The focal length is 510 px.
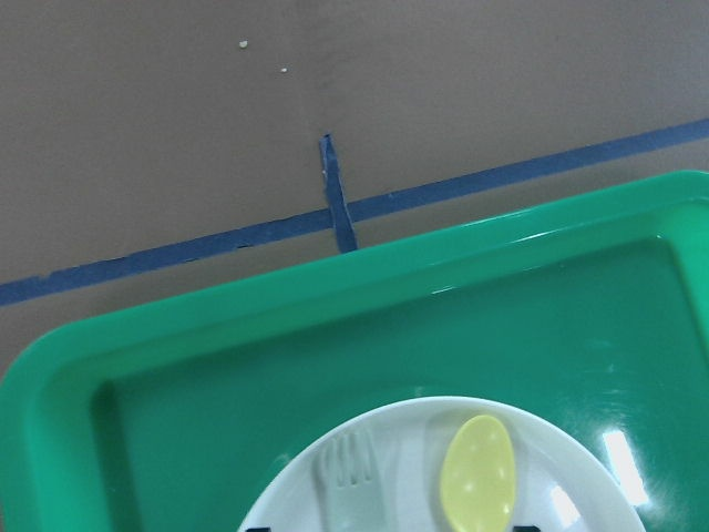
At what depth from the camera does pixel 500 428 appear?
0.216 m

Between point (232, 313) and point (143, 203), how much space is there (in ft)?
0.236

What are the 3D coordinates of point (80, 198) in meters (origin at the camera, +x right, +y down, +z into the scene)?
(-0.123, -0.031, 0.230)

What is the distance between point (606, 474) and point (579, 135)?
158mm

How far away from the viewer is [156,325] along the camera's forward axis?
7.98 inches

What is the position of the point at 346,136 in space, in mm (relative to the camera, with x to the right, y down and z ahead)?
(-4, -62, 243)

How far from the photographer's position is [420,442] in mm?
218

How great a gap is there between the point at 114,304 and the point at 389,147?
14.4 centimetres

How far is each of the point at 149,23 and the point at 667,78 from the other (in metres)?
0.259

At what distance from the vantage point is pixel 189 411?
0.222 metres

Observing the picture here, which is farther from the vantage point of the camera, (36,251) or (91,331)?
(36,251)

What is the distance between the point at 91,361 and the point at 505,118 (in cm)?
21.7

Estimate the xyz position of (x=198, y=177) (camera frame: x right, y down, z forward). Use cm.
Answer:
(-7.1, -4.1, 23.5)

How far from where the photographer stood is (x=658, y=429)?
9.37 inches

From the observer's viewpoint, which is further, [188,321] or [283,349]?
[283,349]

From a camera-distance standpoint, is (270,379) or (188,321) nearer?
(188,321)

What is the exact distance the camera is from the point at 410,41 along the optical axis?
0.252m

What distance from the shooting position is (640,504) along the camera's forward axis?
0.768 feet

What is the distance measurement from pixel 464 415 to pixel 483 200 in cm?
10.0

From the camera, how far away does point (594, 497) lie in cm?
21.8

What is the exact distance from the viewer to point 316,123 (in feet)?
0.792
